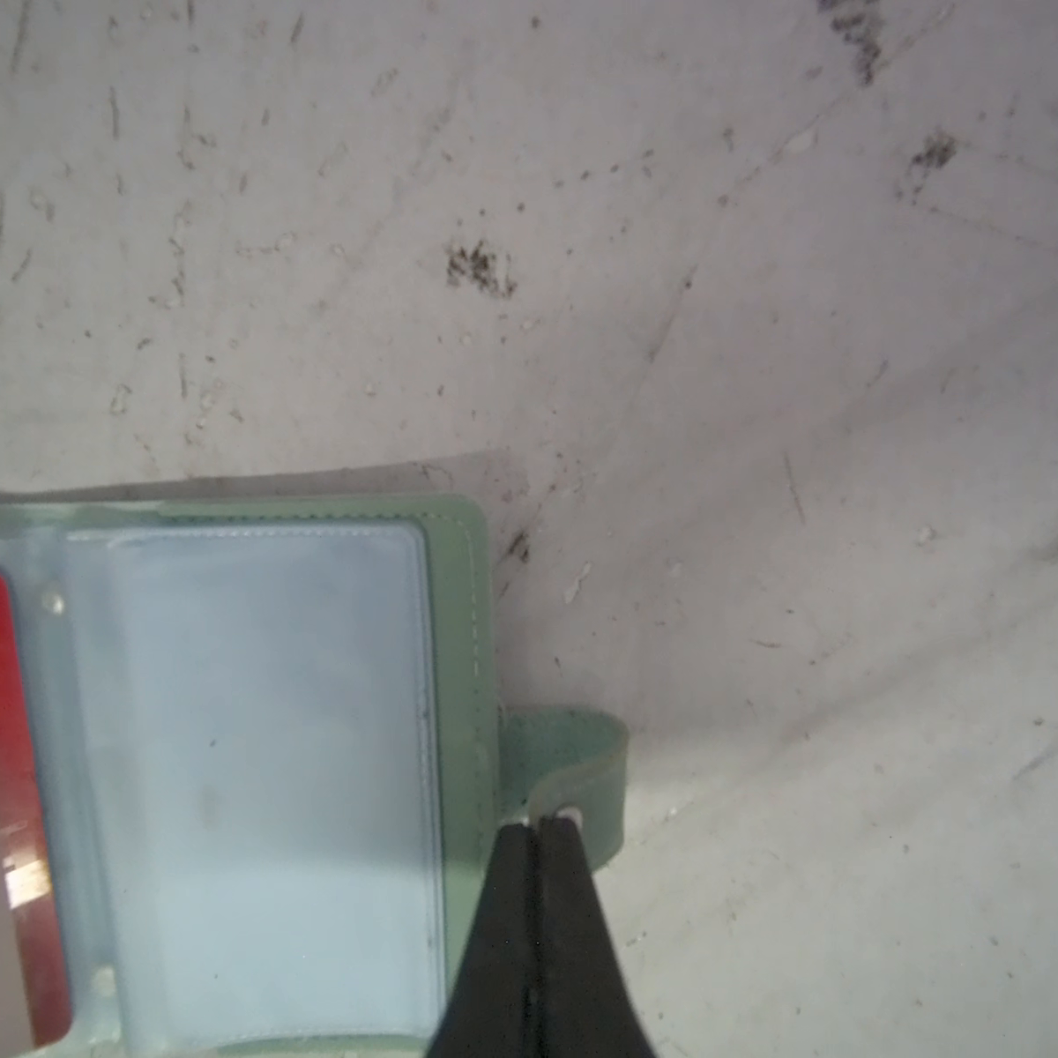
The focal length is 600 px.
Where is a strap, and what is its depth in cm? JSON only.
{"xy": [562, 747], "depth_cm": 12.2}
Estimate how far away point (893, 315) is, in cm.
11.7
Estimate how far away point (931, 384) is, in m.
0.119
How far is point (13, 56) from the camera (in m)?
0.099
